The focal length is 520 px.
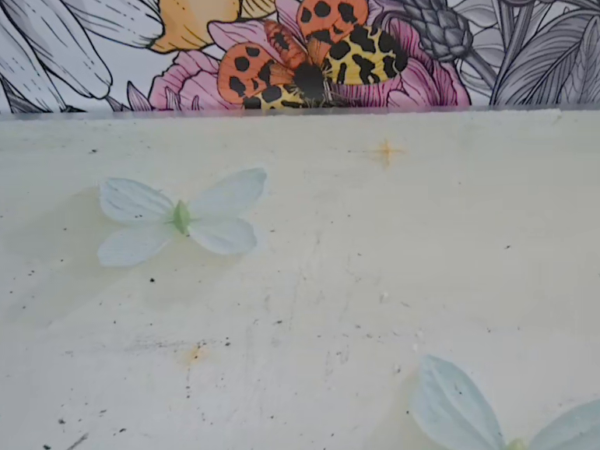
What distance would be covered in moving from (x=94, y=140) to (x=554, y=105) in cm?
37.8

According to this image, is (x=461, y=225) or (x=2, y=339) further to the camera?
(x=461, y=225)

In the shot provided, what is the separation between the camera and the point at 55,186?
0.385 metres

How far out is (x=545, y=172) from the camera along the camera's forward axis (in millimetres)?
348

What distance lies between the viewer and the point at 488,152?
37.0 centimetres

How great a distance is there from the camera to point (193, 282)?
0.307 metres

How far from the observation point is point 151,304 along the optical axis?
29.9 cm

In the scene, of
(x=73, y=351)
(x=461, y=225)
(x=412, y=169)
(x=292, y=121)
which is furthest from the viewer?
(x=292, y=121)

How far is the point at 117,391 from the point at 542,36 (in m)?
0.403

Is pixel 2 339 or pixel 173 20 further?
pixel 173 20

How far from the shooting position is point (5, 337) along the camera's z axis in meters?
0.295

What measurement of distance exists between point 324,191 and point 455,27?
190 mm

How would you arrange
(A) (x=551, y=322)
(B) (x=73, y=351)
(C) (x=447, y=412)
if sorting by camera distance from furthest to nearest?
(B) (x=73, y=351)
(A) (x=551, y=322)
(C) (x=447, y=412)

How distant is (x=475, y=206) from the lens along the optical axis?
32.9cm

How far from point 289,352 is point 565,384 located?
5.42 inches

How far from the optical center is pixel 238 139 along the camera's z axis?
40.7 cm

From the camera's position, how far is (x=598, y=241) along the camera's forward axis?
29.3 centimetres

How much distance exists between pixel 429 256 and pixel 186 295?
13.7 cm

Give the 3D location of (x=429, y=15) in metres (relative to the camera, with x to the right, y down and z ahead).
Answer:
(0.107, -0.156, 0.432)

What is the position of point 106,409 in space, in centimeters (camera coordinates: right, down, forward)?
(-8.5, 8.0, 25.4)

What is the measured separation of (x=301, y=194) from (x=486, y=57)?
0.216 meters

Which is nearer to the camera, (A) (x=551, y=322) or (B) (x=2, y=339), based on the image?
(A) (x=551, y=322)

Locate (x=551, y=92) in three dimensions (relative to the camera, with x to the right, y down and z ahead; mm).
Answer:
(228, -113, 455)
